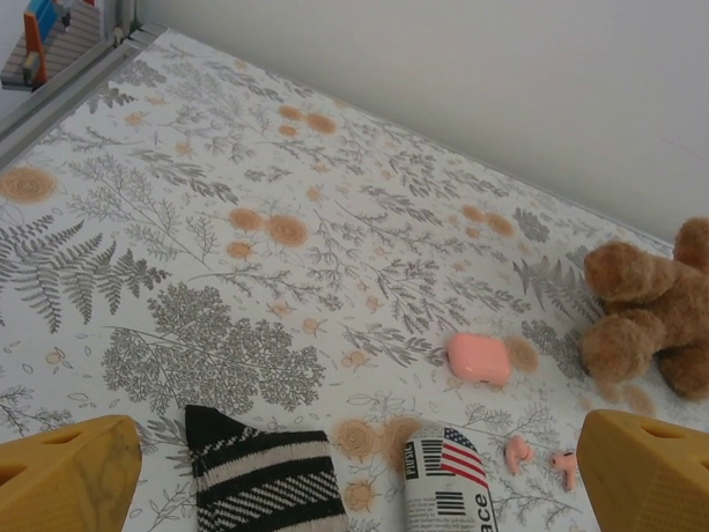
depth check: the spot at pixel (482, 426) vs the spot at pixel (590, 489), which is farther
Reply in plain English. Seen from the camera, of the spot at pixel (482, 426) and the spot at pixel (590, 489) the further one is the spot at pixel (482, 426).
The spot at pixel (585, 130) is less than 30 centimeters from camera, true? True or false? False.
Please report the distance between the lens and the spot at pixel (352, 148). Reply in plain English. The distance between the lens and the spot at pixel (352, 148) is 57.2 centimeters.
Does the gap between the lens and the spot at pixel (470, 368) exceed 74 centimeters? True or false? False.
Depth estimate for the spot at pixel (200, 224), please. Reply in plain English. In camera coordinates, the spot at pixel (200, 224) has a depth of 40.6 centimeters.
